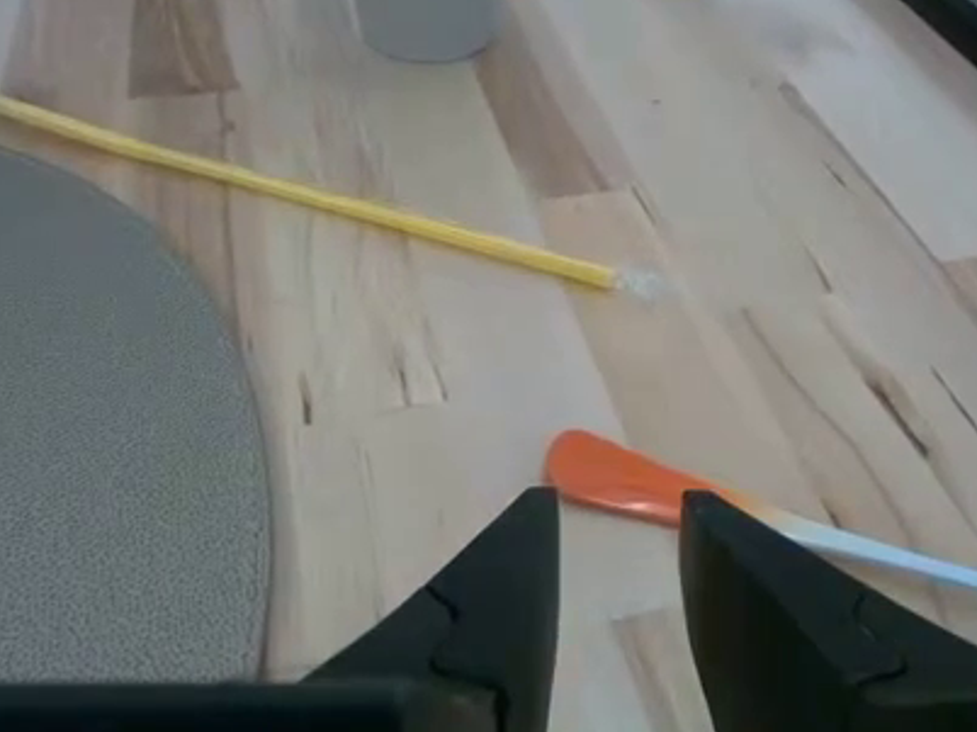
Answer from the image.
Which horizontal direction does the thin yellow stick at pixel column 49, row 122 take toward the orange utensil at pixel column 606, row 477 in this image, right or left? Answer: right
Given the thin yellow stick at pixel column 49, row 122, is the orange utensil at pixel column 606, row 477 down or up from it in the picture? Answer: down
